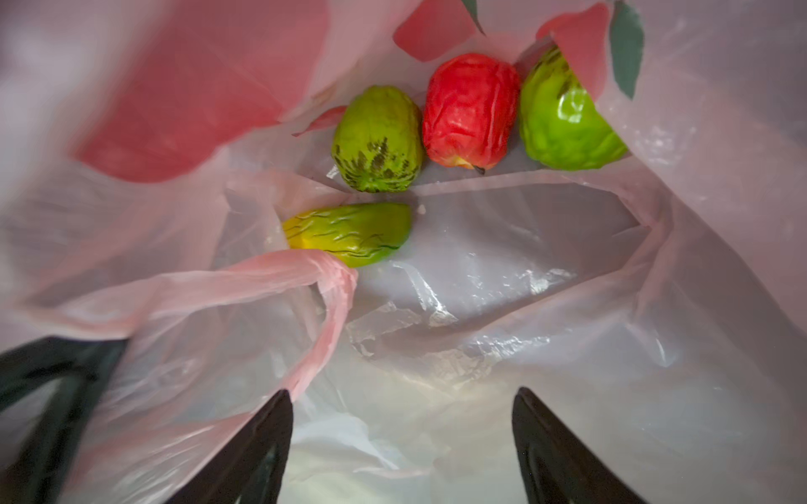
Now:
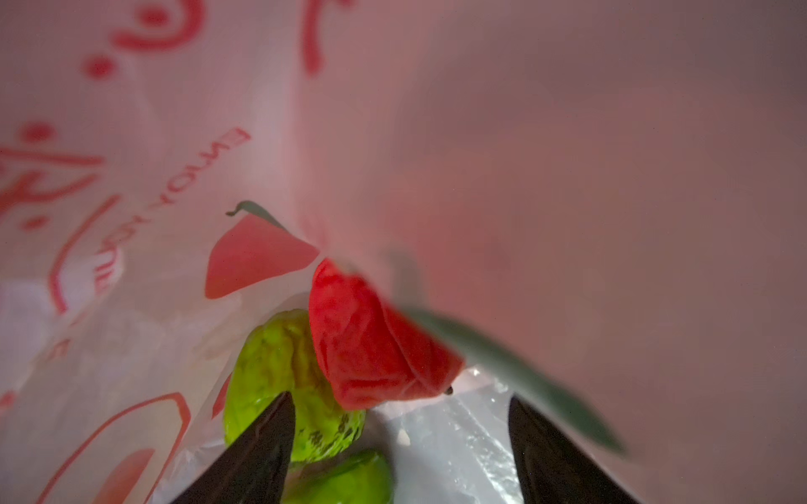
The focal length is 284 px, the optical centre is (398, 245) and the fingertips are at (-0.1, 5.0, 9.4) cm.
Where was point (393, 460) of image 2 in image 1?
[412, 220]
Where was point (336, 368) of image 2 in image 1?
[450, 116]
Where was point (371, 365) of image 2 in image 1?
[474, 121]
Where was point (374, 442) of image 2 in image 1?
[406, 203]
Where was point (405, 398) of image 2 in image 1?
[468, 157]
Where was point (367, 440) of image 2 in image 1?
[404, 199]
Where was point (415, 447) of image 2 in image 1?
[429, 215]
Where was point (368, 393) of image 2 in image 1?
[459, 139]
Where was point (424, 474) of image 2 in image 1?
[430, 234]
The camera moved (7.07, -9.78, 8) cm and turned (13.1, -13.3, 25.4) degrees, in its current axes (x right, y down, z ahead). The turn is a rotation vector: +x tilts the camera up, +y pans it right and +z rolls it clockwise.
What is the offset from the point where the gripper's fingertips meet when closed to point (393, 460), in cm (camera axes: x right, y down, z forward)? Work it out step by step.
In image 1: (412, 220)
Lens distortion: small
With the camera's turn undone = (412, 220) rotated by (-13.1, 13.3, -25.4) degrees = (480, 265)
Disparity in y = 265 − 460 = -195 px
Pixels from centre = 265 − 245 = 20 px
Depth = (focal length × move down − pixels from centre × move ahead) ÷ disparity = (284 × (-9.78) − 20 × 8) ÷ (-195) = (-2777.52 − 160) ÷ (-195) = -2937.52 ÷ (-195) = 15.1 cm
Right of the camera ≈ -0.3 cm
Down from the camera ≈ 10.7 cm
From the fingertips = (right, down, depth) − fingertips = (-0.3, 10.7, 15.1) − (-0.1, 5.0, 9.4) = (-0.2, 5.7, 5.7) cm
If I closed now, would that point be between the fingertips? no
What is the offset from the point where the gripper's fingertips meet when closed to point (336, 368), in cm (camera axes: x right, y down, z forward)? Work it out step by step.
In image 1: (450, 116)
Lens distortion: small, but non-square pixels can throw off triangulation
Depth by eye ≈ 10.7 cm
Right of the camera ≈ -2.4 cm
Down from the camera ≈ 4.3 cm
From the fingertips = (right, down, depth) − fingertips = (-2.4, 4.3, 10.7) − (-0.1, 5.0, 9.4) = (-2.3, -0.7, 1.3) cm
If I closed now, would that point be between the fingertips? maybe
